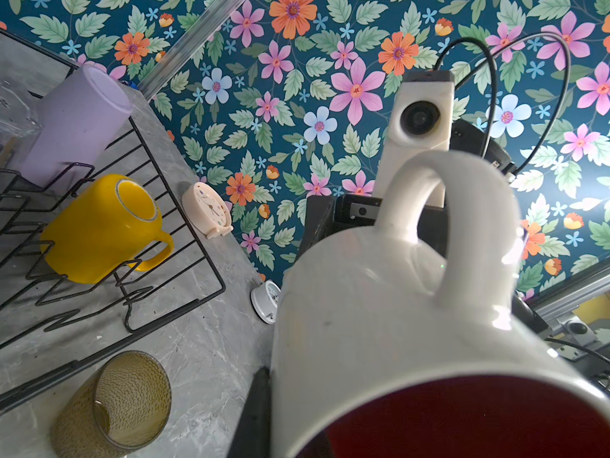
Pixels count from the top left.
3D dist point (533, 246) to point (323, 56) (inches): 26
point (201, 73) distance from viewpoint (inches): 30
point (197, 64) depth value (inches): 29
point (53, 48) range from camera (inches): 20
